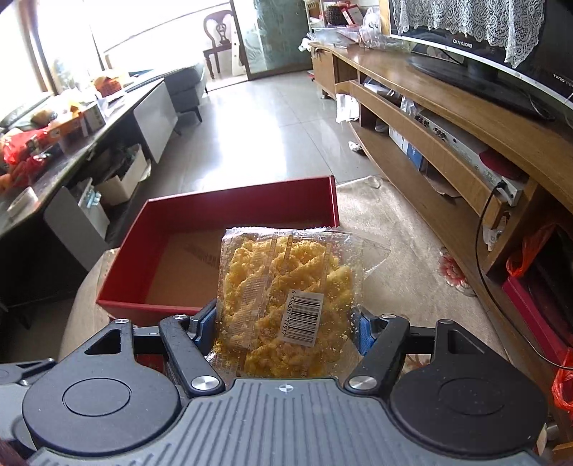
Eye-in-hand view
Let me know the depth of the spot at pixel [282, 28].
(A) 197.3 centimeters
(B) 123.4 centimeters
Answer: A
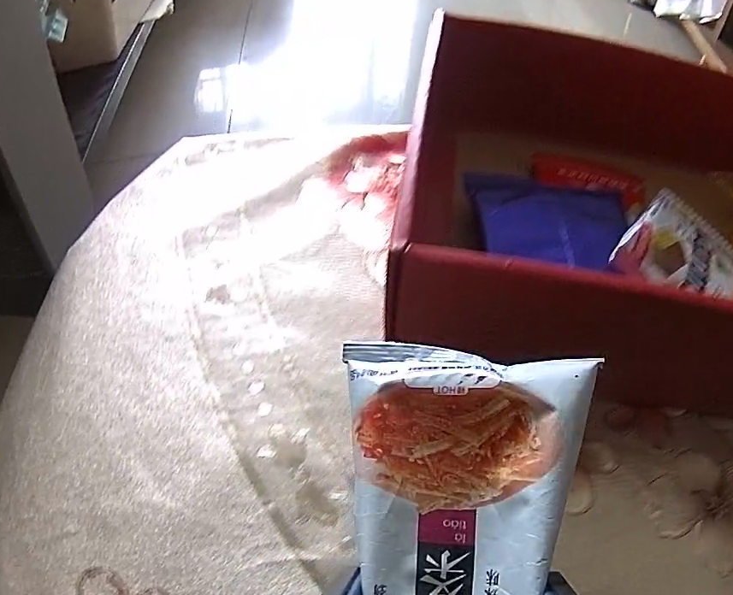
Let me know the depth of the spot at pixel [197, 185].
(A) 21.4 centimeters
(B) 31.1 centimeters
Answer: B
